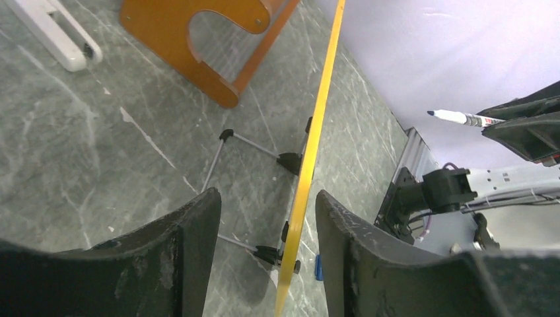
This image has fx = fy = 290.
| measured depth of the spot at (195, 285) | 10.4 cm |
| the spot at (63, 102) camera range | 31.1 cm |
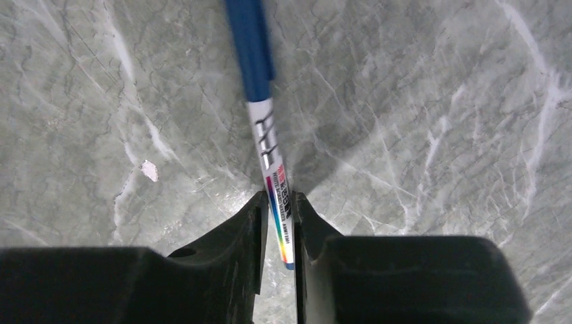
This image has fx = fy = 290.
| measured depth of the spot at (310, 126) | 13.4 cm |
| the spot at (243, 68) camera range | 11.7 cm |
